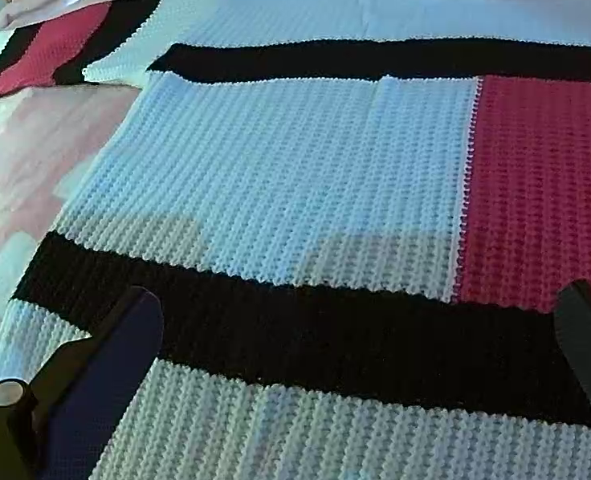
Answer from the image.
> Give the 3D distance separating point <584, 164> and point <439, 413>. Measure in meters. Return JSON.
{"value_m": 0.141}
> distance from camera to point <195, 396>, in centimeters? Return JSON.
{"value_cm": 20.1}
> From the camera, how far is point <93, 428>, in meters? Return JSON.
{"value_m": 0.086}
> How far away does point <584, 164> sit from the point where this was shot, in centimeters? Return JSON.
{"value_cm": 21.5}
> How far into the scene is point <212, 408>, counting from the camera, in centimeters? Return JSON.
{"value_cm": 19.6}
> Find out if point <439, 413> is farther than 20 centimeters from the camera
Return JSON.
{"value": false}
